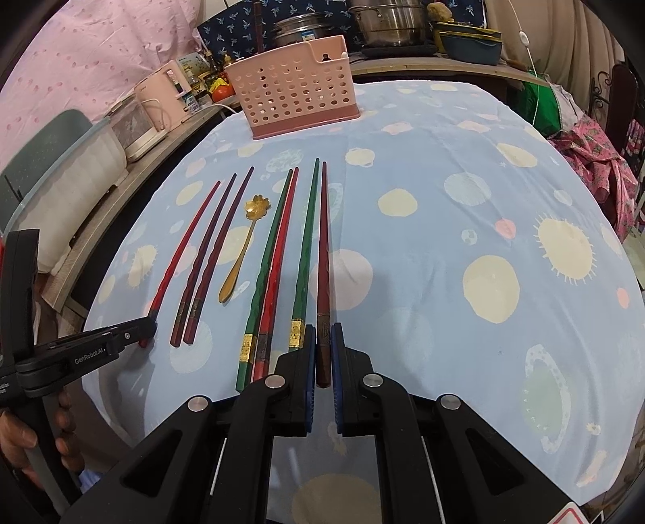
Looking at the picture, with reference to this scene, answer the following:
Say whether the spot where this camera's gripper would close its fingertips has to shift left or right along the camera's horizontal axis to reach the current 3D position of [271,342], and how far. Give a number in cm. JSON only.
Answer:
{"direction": "left", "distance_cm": 3.6}

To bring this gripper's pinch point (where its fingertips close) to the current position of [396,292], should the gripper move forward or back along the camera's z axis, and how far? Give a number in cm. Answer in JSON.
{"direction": "forward", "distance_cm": 2.6}

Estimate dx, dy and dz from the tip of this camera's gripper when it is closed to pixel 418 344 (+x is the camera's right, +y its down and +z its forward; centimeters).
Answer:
(5.3, 0.6, 0.3)

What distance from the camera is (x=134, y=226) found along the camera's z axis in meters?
0.34

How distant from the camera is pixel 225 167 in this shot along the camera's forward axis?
1.091 ft

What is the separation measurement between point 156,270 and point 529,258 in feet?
1.17

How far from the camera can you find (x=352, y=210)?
208mm

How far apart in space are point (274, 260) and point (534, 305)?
0.20m

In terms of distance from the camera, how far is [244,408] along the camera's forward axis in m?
0.06

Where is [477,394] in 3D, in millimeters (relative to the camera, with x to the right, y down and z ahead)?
(83, 67, 105)

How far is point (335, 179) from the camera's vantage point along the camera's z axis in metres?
0.24

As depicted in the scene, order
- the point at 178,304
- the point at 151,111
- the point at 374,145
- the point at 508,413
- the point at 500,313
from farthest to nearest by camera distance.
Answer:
the point at 151,111
the point at 374,145
the point at 178,304
the point at 500,313
the point at 508,413

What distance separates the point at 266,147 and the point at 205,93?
0.84 meters

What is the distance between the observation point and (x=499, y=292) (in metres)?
0.13

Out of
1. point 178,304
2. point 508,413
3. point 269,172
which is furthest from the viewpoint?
point 269,172

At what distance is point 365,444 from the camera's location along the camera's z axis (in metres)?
0.10

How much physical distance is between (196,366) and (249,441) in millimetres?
136

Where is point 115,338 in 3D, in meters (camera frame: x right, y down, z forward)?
(-0.154, 0.050, 0.131)

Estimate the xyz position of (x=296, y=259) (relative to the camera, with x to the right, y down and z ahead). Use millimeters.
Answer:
(-22, -9, 192)

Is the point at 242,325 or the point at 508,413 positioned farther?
the point at 242,325

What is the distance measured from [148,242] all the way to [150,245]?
0.01 m

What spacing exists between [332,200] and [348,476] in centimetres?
21.2

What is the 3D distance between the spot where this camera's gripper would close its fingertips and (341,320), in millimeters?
27

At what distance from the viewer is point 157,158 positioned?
1.403ft

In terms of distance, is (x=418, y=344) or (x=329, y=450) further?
(x=418, y=344)

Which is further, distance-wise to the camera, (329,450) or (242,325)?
(242,325)

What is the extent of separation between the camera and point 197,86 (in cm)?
78.5
